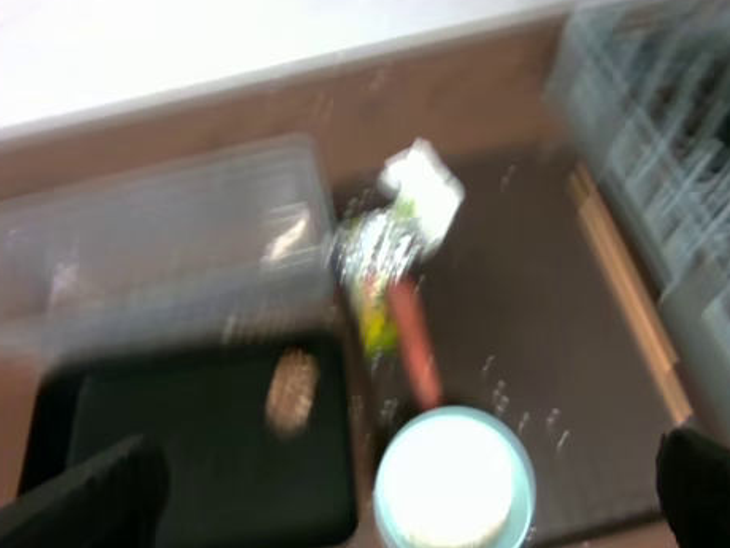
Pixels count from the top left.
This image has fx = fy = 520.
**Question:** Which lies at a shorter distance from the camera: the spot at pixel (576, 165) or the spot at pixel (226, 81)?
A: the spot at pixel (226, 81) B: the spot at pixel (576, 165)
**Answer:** B: the spot at pixel (576, 165)

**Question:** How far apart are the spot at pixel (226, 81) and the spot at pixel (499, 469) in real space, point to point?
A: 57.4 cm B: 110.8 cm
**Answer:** A: 57.4 cm

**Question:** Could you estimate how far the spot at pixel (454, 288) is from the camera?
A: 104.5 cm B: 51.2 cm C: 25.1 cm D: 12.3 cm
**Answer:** B: 51.2 cm

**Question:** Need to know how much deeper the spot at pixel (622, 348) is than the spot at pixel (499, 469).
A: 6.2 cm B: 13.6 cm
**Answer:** A: 6.2 cm

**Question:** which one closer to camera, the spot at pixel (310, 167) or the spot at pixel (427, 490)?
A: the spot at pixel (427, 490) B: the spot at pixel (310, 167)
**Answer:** A: the spot at pixel (427, 490)

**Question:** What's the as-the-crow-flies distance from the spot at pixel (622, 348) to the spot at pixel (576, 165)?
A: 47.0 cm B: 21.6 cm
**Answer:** B: 21.6 cm

